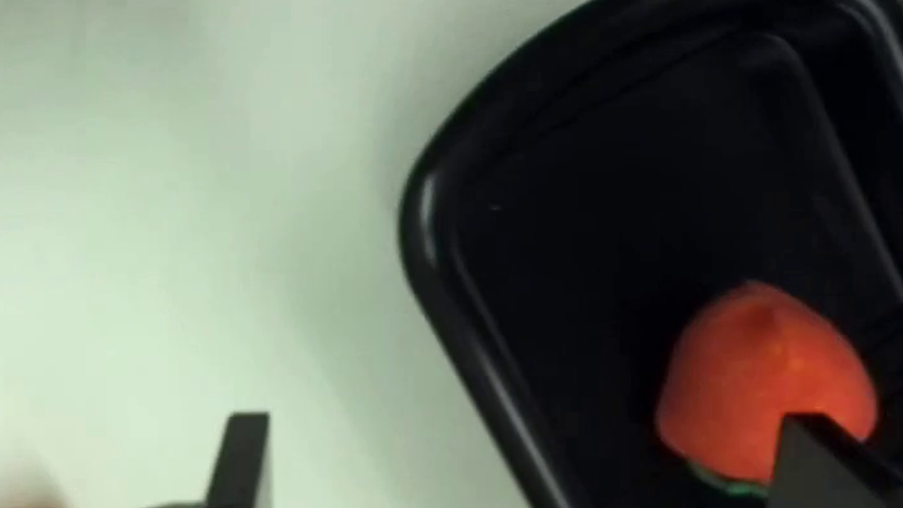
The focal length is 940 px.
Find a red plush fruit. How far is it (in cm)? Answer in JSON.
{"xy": [762, 367], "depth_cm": 25.1}
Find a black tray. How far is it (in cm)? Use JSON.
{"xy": [699, 146], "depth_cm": 27.3}
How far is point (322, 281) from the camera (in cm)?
27.4
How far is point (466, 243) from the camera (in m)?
0.25
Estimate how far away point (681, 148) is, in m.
0.27
